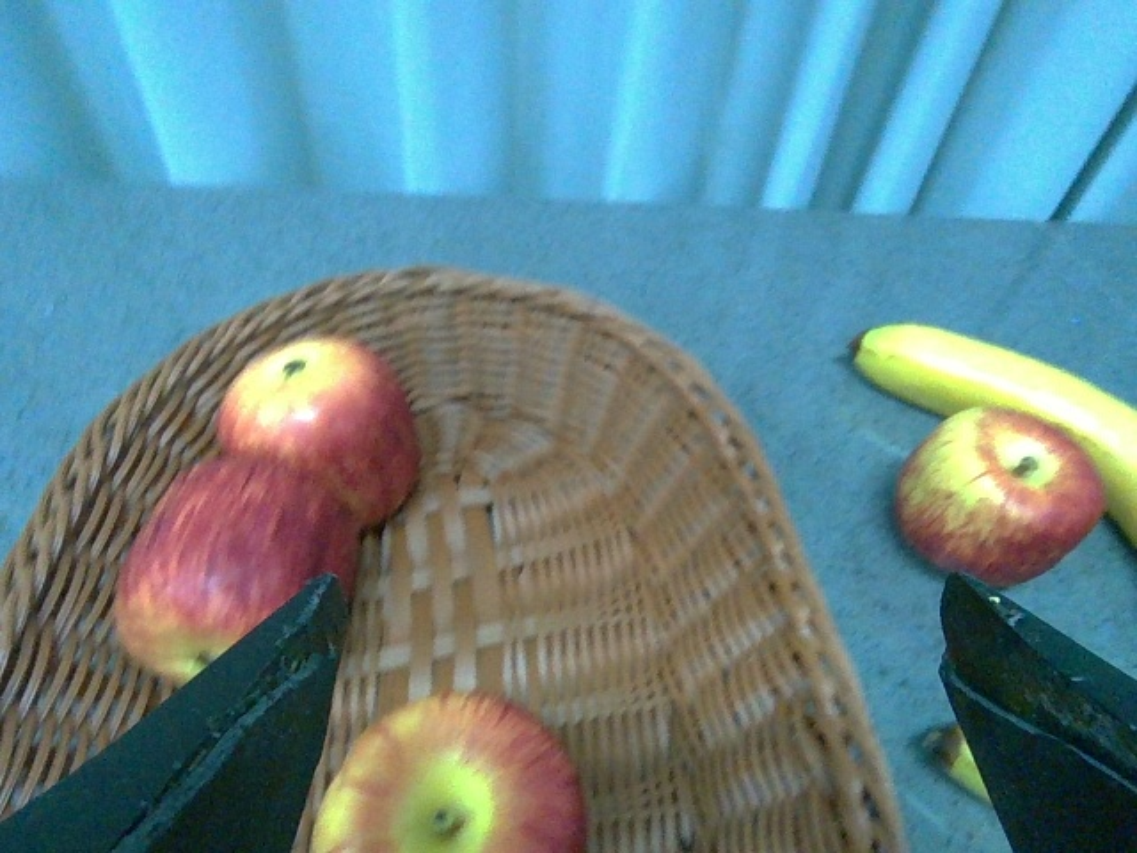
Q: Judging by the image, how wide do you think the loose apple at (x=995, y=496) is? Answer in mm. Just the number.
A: 72
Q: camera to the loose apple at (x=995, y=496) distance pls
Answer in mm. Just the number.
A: 261
